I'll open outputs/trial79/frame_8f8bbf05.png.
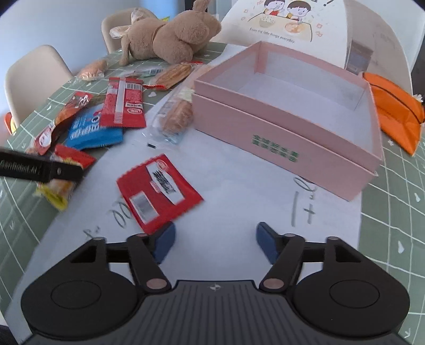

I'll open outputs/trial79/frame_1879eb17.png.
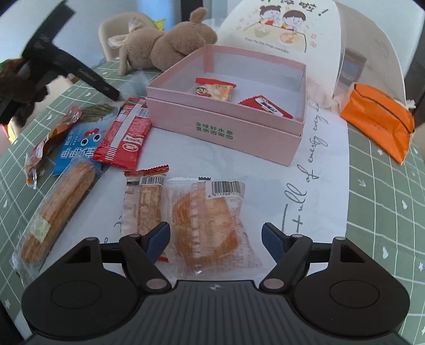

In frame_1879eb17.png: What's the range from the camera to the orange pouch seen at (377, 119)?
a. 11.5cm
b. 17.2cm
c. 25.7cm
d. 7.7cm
c
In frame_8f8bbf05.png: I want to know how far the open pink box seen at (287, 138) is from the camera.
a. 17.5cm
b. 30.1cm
a
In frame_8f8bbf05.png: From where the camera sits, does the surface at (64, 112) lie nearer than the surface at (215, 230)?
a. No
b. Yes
a
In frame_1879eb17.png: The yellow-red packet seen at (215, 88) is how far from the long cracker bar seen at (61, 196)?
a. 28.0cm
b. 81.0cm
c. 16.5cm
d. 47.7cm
a
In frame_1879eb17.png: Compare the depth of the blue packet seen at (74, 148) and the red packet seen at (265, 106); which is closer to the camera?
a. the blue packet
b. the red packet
a
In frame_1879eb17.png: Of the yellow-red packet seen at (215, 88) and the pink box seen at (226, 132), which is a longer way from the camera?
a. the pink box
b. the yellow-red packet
b
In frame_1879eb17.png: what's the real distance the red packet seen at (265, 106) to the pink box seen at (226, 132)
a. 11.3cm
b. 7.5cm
a
